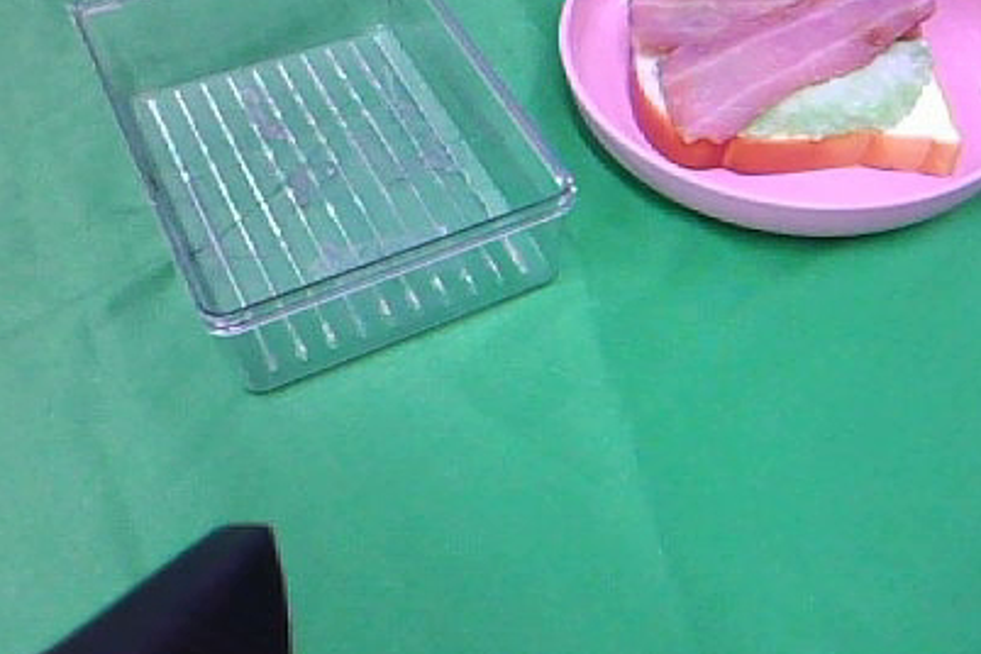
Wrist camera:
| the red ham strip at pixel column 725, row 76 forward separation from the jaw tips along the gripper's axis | 16 inches |
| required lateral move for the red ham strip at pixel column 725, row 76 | Right |
